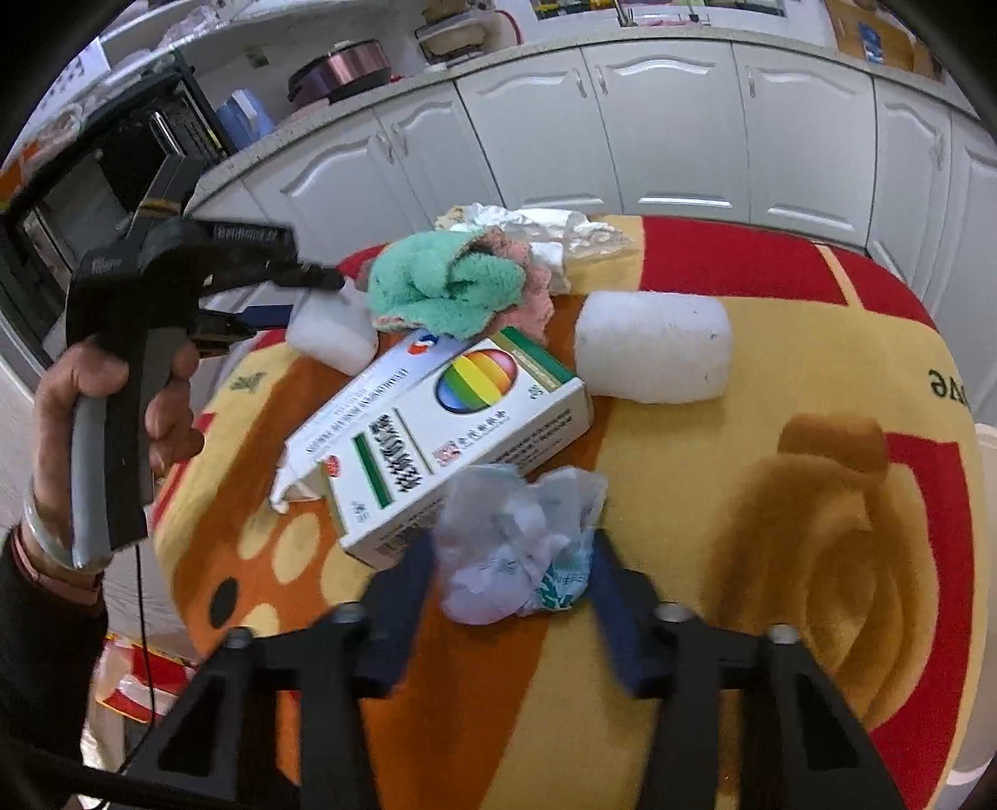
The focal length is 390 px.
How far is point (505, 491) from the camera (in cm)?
10.9
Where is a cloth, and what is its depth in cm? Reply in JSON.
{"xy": [441, 282], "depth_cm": 16.5}
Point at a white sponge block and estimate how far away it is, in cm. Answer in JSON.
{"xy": [645, 347], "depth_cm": 12.3}
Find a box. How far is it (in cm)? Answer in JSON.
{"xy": [503, 403], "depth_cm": 13.7}
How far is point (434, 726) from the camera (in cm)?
10.2
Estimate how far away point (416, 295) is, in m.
0.187
